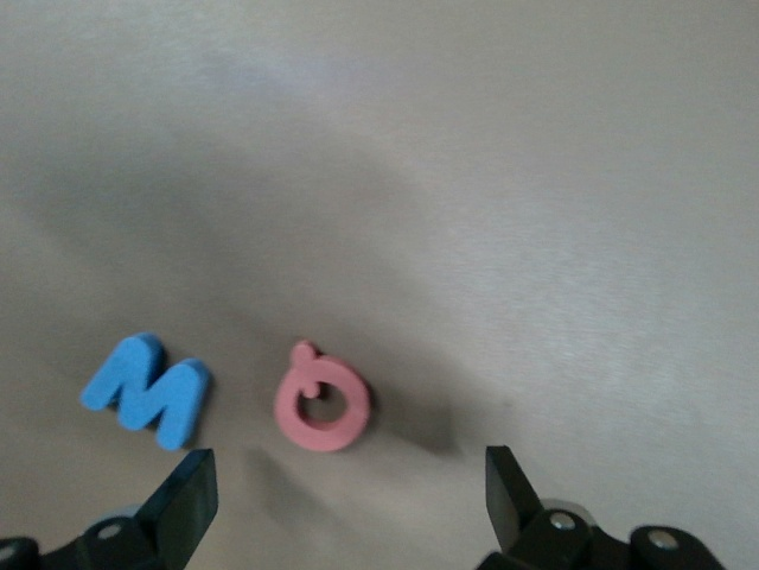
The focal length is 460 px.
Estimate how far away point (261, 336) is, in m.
0.165
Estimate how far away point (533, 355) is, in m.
0.165
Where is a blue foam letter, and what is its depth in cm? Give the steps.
Position in the image: (127, 380)
Endpoints: (104, 363), (197, 412)
Span in the image = √((197 - 104)² + (412 - 363)²) = 105 px
Actual span ≈ 3.6 cm
Depth = focal length · actual span / span in the image = 460 · 3.6 / 105 = 15.8 cm
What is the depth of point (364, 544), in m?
0.172
